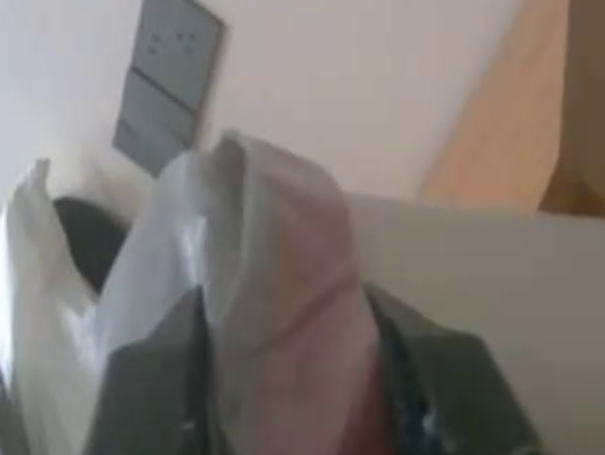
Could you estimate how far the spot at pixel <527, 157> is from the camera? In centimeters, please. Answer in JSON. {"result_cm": 35.5}
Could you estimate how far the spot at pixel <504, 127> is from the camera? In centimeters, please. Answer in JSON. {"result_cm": 44.5}
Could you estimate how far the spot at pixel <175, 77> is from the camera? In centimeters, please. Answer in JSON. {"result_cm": 71.7}
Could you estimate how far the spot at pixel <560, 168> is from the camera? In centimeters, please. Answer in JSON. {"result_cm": 30.3}
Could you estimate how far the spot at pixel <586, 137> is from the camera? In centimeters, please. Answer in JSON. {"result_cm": 32.9}
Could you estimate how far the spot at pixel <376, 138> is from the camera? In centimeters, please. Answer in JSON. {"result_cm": 68.6}
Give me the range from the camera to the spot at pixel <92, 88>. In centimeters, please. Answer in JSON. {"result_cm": 75.7}
